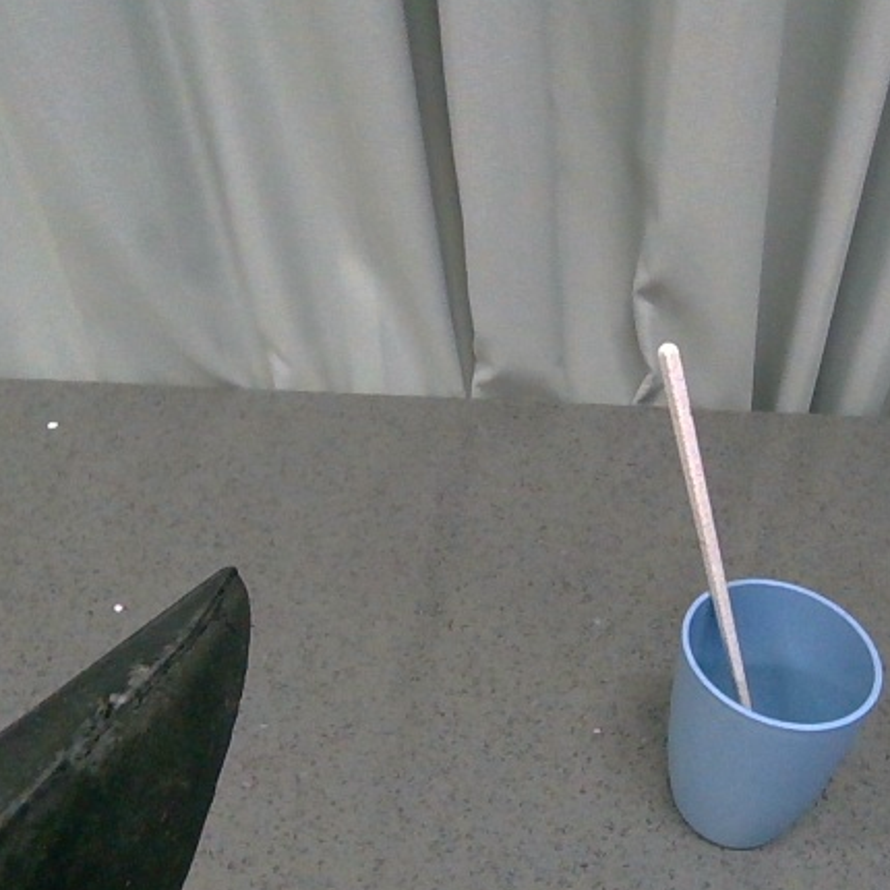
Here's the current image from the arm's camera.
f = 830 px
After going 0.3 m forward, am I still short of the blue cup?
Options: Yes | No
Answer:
No
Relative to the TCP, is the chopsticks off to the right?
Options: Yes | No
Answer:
Yes
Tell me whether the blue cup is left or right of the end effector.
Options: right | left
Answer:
right
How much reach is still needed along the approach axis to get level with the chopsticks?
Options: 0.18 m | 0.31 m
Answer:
0.18 m
